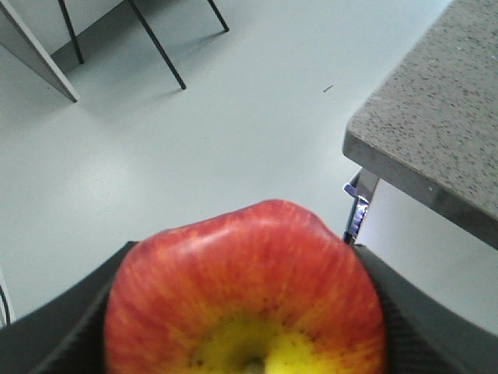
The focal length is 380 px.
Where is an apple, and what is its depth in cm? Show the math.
Location: (244, 300)
Endpoints: (112, 286), (373, 286)
Apparent span = 373 − 112 = 261 px
True span ≈ 5.8 cm
Depth = focal length × true span / apparent span = 380 × 5.8 / 261 = 8.4 cm
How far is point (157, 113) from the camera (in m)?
1.418
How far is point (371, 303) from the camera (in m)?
0.086
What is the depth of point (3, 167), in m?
1.381
